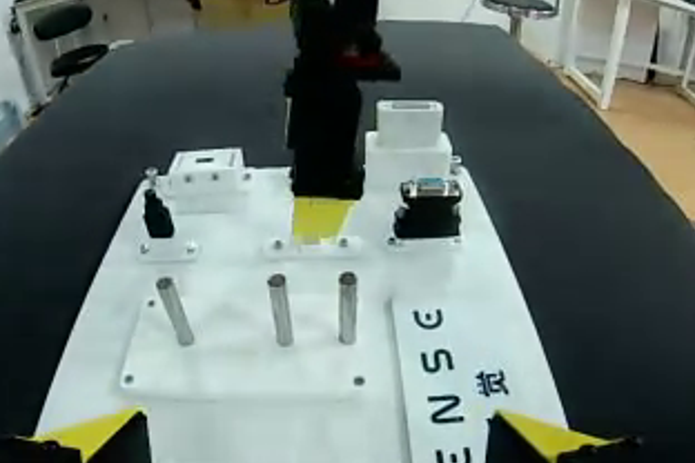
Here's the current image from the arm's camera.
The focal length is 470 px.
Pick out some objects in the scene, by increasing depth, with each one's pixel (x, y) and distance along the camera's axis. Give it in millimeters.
- silver metal peg: [348, 294]; 199 mm
- silver metal peg: [165, 288]; 200 mm
- silver metal peg: [277, 286]; 200 mm
- white plastic block: [399, 123]; 308 mm
- black stool: [72, 18]; 1901 mm

